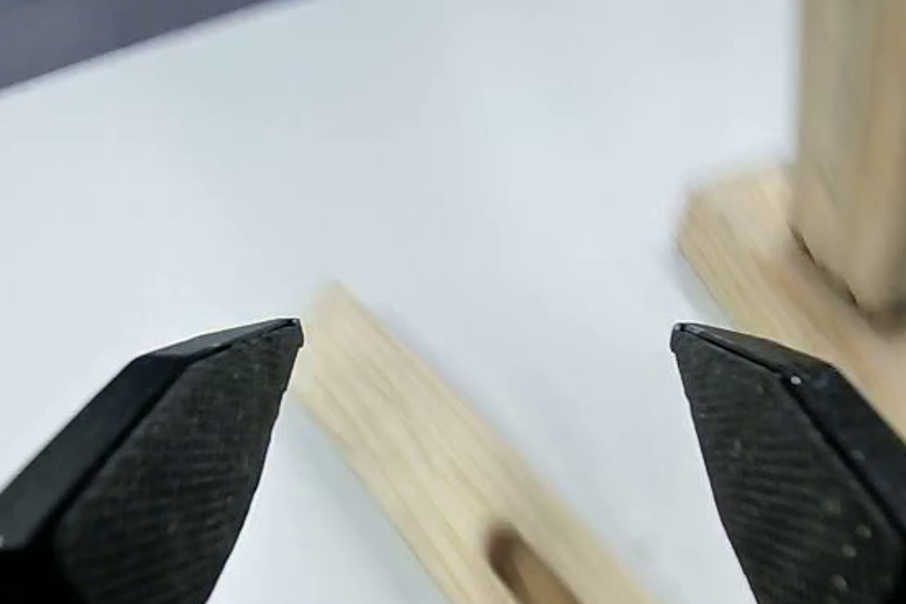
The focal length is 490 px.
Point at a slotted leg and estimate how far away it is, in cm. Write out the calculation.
Position in the image: (465, 532)
Edges: (429, 573), (534, 472)
Apparent size = √((534 - 429)² + (573 - 472)²) = 146 px
Real size ≈ 4.1 cm
Distance = focal length × real size / apparent size = 490 × 4.1 / 146 = 13.8 cm
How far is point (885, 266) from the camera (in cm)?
15.3
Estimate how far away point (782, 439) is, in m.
0.065
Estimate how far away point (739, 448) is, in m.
0.075
